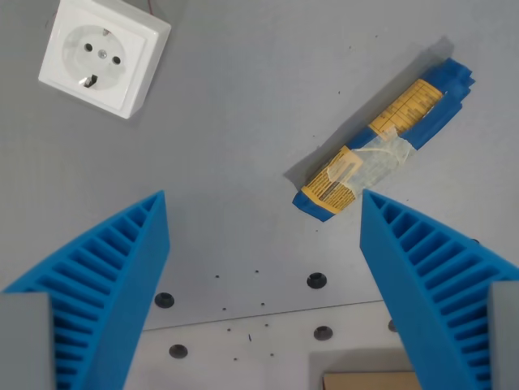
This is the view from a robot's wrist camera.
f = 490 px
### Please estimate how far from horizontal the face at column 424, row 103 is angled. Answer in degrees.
33

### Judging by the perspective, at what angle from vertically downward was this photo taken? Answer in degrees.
25

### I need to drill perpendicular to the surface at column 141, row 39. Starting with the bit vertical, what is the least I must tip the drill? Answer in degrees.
9

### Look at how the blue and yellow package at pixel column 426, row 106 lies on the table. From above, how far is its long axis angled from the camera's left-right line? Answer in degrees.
45

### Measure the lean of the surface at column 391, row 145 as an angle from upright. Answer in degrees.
84

